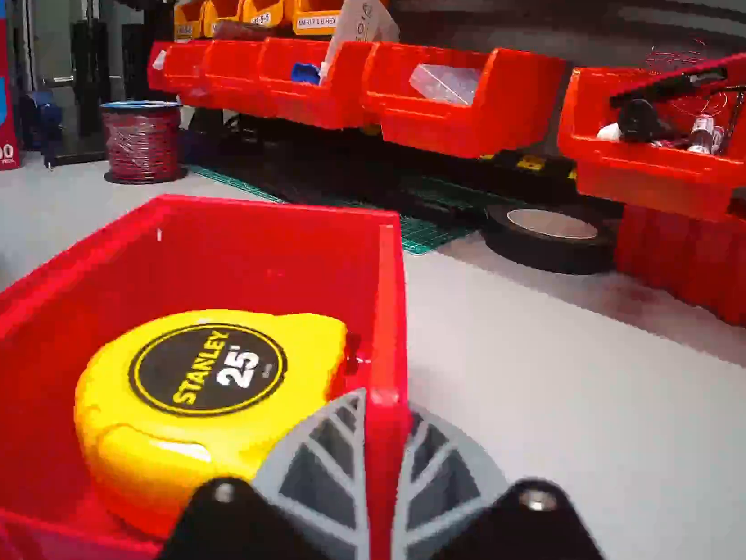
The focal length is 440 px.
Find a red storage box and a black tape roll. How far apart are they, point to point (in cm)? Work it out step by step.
Red storage box: at (8, 366), depth: about 10.3 cm
Black tape roll: at (556, 239), depth: about 33.5 cm
Offset in the image plane: about 24.3 cm
Depth offset = 33.5 - 10.3 = 23.2 cm
Total distance = sqrt(offset in the image plane^2 + depth offset^2) = sqrt(24.3^2 + 23.2^2) = 33.6 cm
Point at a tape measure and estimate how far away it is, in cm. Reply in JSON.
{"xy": [188, 398], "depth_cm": 12.0}
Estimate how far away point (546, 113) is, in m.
0.37
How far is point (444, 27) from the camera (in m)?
0.46
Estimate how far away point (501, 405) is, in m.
0.20
